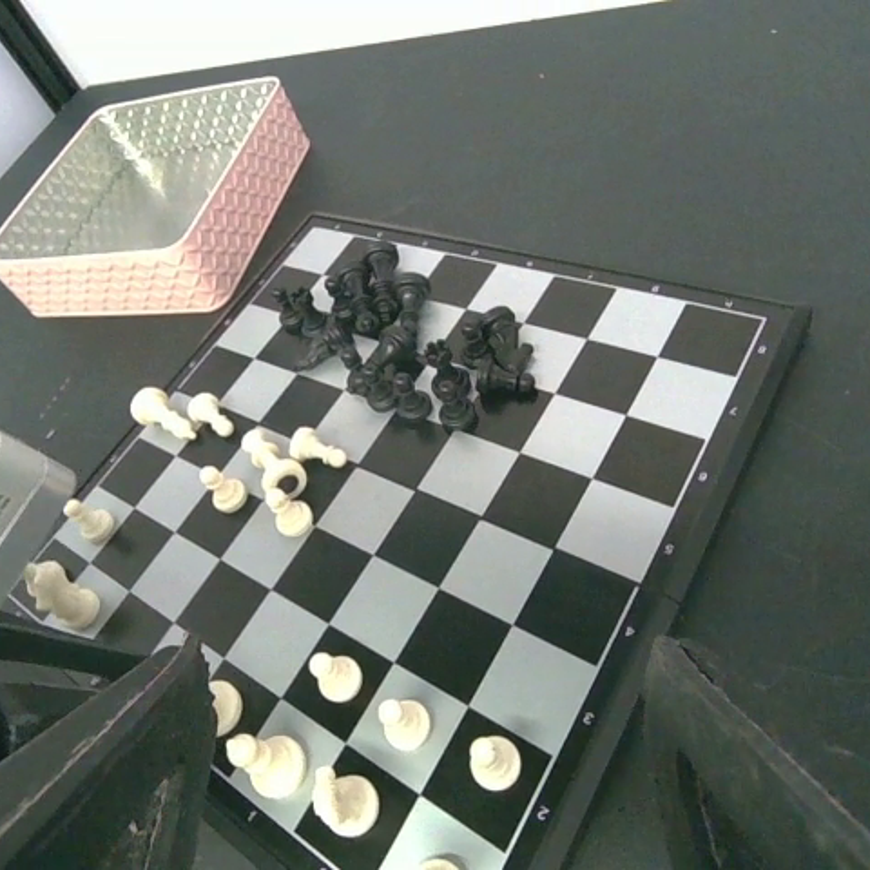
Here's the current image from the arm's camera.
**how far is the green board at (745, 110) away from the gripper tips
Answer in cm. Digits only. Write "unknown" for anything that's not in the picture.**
unknown

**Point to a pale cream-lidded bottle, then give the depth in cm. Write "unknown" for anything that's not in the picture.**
unknown

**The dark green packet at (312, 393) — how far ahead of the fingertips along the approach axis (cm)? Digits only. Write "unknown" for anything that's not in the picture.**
unknown

